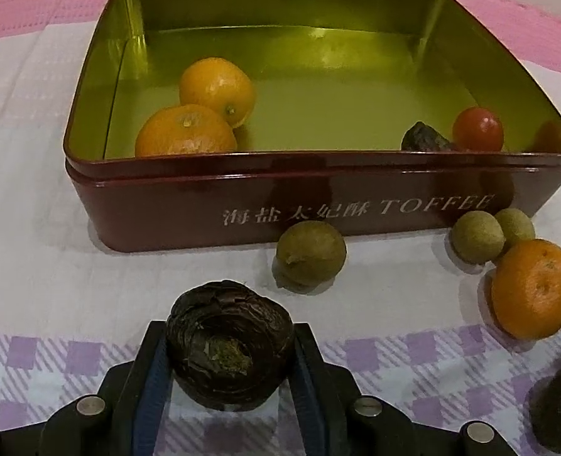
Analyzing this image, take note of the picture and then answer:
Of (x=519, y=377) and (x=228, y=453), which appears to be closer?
(x=228, y=453)

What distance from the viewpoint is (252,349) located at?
102mm

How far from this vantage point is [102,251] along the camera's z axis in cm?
14.5

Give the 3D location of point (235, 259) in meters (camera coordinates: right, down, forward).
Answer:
(-0.018, 0.013, 0.151)

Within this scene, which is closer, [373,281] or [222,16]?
[373,281]

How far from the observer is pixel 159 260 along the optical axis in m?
0.146

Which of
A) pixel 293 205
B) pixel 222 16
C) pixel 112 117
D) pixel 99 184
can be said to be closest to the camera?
pixel 99 184

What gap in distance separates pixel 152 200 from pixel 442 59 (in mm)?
249

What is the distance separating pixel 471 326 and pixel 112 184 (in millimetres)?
151

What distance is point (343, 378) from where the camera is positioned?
93mm

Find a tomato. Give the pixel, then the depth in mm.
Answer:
(477,127), 182 mm

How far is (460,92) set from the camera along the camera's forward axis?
242mm

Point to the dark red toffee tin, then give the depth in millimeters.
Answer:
(326, 212), 145 millimeters

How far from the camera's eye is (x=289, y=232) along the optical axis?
140 mm

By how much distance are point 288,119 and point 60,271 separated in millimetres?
134

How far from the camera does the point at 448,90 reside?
242mm

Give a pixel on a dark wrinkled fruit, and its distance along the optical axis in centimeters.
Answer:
(229, 360), 10.1 centimeters

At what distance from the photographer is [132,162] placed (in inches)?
4.31

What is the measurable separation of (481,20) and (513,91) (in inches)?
8.20

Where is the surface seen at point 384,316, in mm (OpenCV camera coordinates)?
(42, 34, 146)
